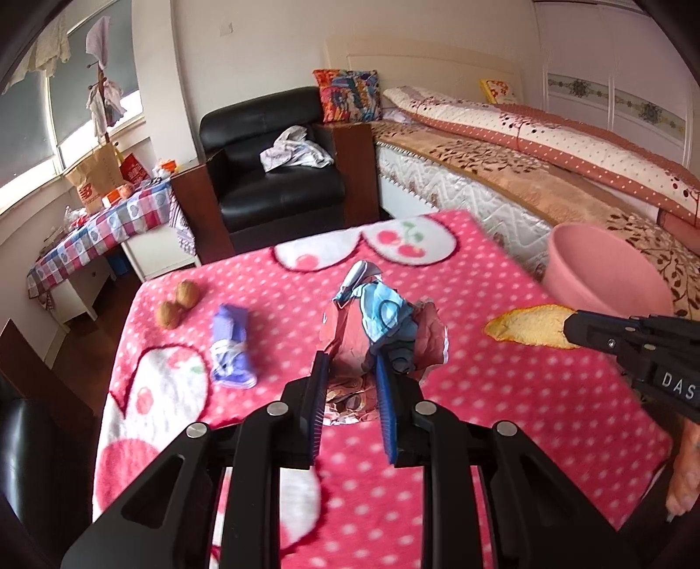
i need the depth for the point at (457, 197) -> 721 millimetres.
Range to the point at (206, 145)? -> 1245 millimetres.
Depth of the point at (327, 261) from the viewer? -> 332 millimetres.
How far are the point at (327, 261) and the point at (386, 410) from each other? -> 263 millimetres.
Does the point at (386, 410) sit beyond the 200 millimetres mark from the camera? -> Nope.
